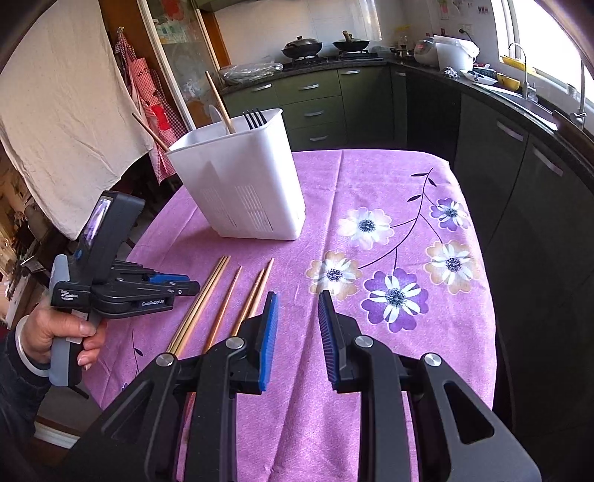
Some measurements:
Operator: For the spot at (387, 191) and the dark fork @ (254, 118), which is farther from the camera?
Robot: The spot at (387, 191).
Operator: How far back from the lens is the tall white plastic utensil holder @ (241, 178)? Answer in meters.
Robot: About 0.233 m.
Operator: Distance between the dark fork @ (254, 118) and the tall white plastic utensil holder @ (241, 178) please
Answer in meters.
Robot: About 0.075 m.
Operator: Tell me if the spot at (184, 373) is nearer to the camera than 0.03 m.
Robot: Nope.
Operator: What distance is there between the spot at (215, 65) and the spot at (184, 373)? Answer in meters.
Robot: About 2.071 m.
